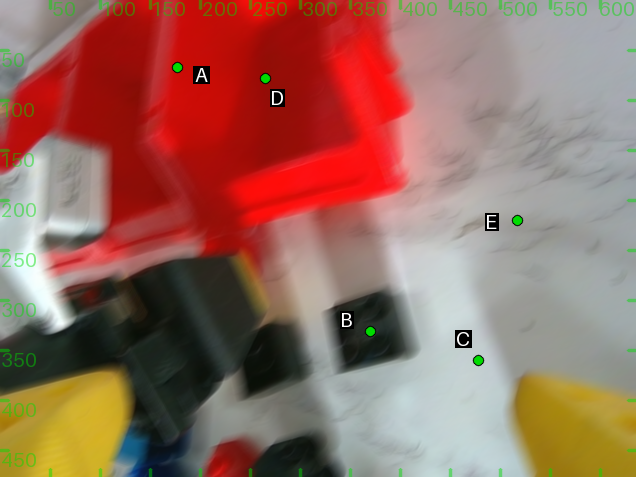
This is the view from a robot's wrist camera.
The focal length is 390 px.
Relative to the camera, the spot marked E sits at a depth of 17.4cm.
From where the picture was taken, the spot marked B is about 17.9cm away.
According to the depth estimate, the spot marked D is 28.4cm from the camera.
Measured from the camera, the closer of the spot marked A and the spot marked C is the spot marked C.
